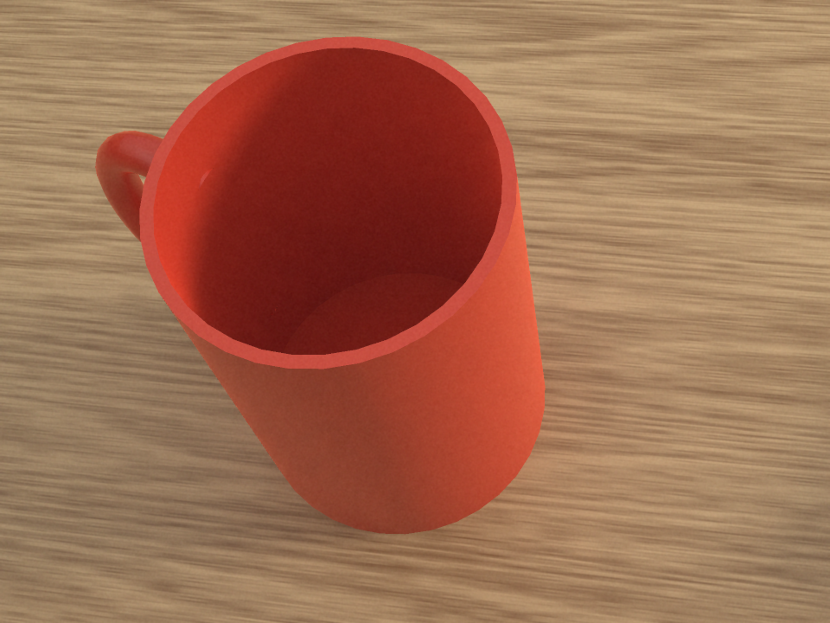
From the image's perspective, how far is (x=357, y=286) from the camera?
0.394m

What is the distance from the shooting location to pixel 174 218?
0.984ft

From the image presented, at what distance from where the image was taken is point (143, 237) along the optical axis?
284mm

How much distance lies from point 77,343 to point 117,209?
0.230 feet

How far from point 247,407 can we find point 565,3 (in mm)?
196

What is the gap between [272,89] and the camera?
30.7cm

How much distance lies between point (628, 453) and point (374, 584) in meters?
0.076

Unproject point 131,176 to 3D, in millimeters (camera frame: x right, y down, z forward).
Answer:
(-70, -33, 334)

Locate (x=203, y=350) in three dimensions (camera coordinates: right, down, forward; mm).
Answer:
(-44, 8, 283)

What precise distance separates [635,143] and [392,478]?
14.2 centimetres

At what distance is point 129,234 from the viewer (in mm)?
418

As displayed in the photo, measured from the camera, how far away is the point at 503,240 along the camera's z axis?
0.272 m

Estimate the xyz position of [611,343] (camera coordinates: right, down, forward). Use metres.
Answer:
(0.055, 0.009, 0.380)

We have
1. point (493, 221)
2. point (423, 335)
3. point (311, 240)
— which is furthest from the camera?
point (311, 240)

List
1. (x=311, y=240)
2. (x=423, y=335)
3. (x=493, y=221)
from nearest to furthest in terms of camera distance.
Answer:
(x=423, y=335) → (x=493, y=221) → (x=311, y=240)

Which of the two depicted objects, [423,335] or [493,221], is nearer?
[423,335]

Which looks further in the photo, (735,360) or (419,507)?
(735,360)

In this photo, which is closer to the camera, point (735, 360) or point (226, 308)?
point (226, 308)

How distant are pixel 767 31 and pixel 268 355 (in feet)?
0.738

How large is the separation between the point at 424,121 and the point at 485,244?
0.049 metres

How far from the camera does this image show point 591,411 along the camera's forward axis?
0.372 m

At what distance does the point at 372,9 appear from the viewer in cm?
44.3

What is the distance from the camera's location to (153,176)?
290 mm
